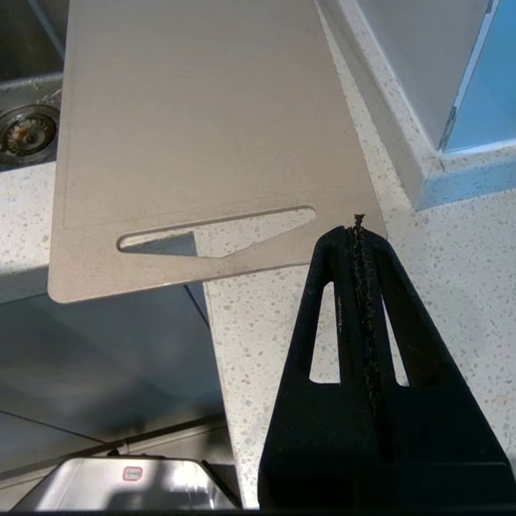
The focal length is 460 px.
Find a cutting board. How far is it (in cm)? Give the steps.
Pixel: (208, 137)
Opposite edges: (58, 153), (347, 106)
Size in the image = √((347 − 58)² + (153 − 106)²) = 293 px
True size ≈ 24.9 cm
Distance = focal length × true size ÷ size in the image = 460 × 24.9 ÷ 293 = 39.1 cm
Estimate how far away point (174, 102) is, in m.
0.411
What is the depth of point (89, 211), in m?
0.361
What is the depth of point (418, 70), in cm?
31.5
